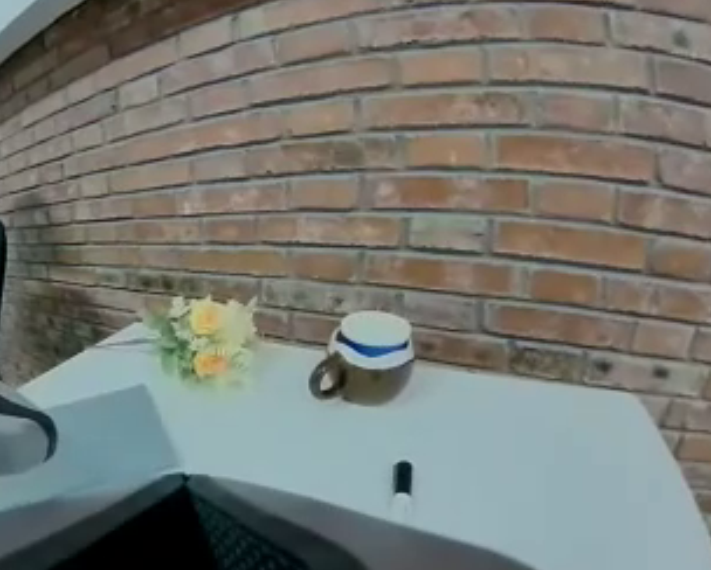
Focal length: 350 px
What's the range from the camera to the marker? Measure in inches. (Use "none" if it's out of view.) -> 12
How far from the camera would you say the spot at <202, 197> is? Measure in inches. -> 24
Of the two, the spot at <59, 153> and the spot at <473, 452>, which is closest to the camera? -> spot at <473, 452>
